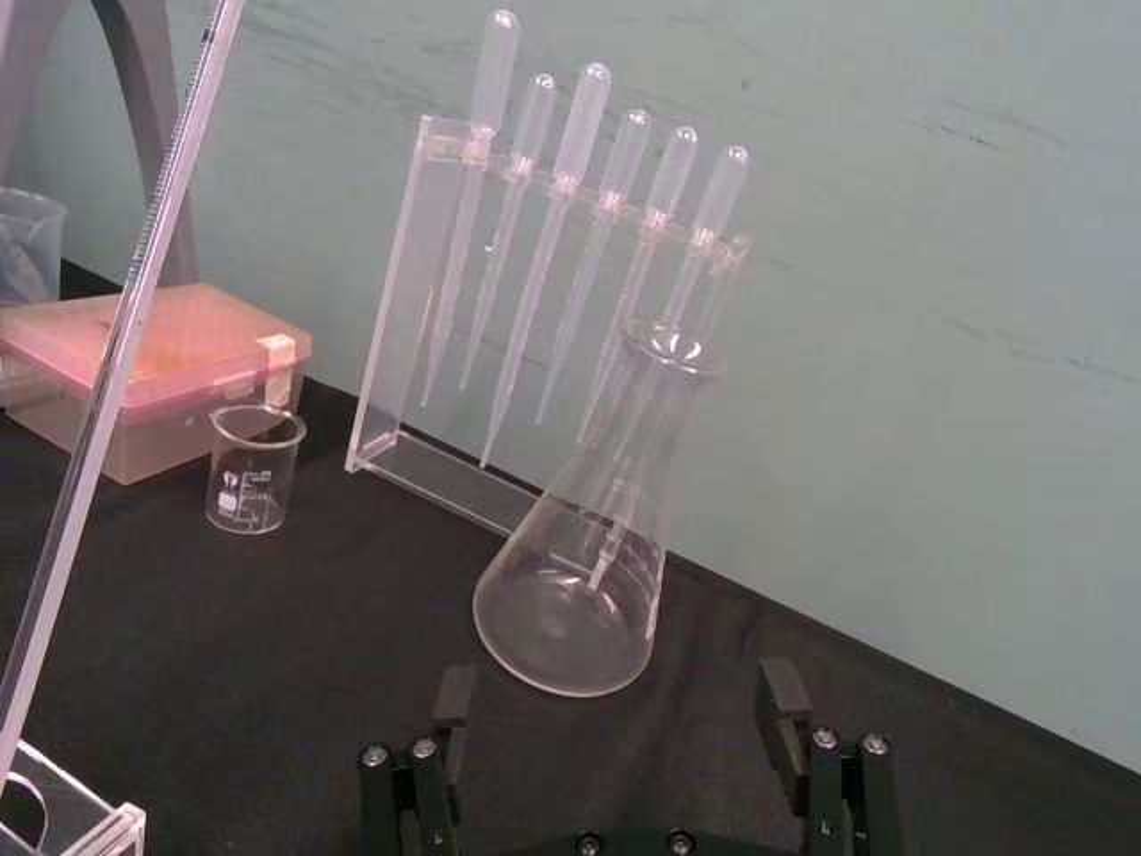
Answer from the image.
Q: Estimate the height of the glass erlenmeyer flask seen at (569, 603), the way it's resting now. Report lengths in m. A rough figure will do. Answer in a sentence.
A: It's 0.15 metres tall.
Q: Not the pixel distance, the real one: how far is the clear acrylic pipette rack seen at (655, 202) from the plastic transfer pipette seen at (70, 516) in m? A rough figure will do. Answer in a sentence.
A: I'd say 0.25 metres.
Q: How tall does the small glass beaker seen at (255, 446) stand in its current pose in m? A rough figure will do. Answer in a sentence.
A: It's 0.05 metres tall.
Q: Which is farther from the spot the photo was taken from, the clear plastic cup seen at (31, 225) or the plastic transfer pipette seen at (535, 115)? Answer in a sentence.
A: The clear plastic cup is the farther one.
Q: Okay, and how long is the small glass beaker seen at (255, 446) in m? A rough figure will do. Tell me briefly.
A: 0.06 metres, roughly.
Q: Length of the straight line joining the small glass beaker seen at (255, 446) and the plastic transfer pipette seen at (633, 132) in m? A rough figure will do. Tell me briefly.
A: Roughly 0.21 metres.
